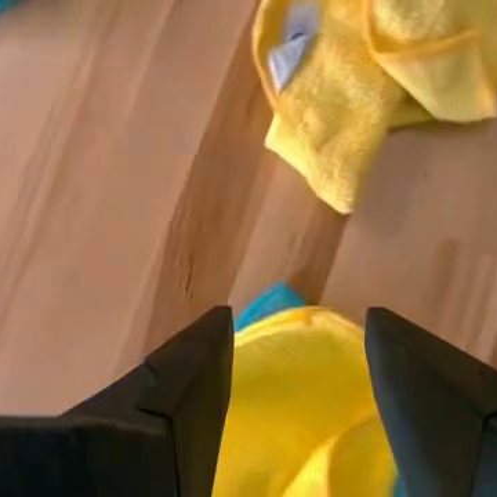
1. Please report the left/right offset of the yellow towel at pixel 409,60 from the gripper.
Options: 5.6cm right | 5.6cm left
5.6cm right
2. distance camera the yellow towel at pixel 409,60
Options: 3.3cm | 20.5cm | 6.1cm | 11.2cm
20.5cm
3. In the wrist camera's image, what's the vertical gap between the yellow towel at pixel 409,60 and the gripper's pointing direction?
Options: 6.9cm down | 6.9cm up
6.9cm up
